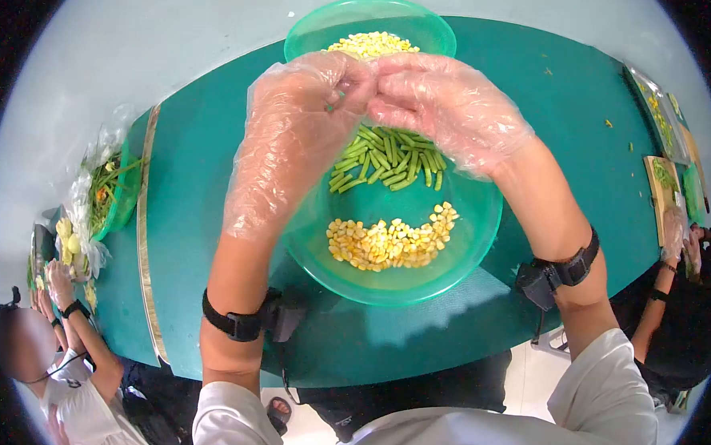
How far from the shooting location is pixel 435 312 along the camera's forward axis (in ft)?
0.931

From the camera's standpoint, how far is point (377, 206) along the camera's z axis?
1.008 ft

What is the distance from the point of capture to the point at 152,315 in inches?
13.26

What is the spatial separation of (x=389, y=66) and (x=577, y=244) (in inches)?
9.55

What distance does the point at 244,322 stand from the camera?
0.200m

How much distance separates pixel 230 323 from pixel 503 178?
27.6 cm

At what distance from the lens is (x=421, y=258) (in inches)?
10.78

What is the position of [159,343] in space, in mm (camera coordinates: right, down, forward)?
(-396, 234, 327)

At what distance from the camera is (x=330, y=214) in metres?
0.301

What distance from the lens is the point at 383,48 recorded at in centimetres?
32.9

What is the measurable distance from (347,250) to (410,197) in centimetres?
10.3

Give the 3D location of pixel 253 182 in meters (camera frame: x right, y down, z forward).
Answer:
(-0.066, -0.026, 0.149)

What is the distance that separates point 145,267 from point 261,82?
449 millimetres

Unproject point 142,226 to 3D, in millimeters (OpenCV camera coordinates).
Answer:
(-425, 2, 353)

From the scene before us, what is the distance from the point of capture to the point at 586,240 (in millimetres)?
167

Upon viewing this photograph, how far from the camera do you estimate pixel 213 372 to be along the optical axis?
21.3 centimetres
